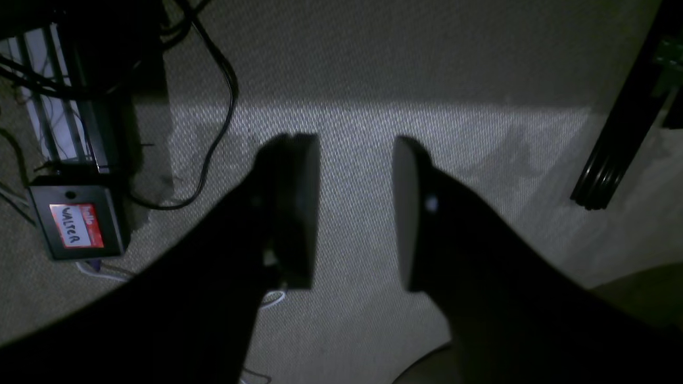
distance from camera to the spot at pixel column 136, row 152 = 20.8 cm
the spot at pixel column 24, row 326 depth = 25.4 cm
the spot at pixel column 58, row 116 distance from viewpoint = 18.4 cm
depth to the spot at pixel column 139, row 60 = 18.3 cm
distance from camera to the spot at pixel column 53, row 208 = 19.3 cm
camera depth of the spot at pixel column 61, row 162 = 19.5 cm
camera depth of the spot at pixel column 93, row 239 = 20.4 cm
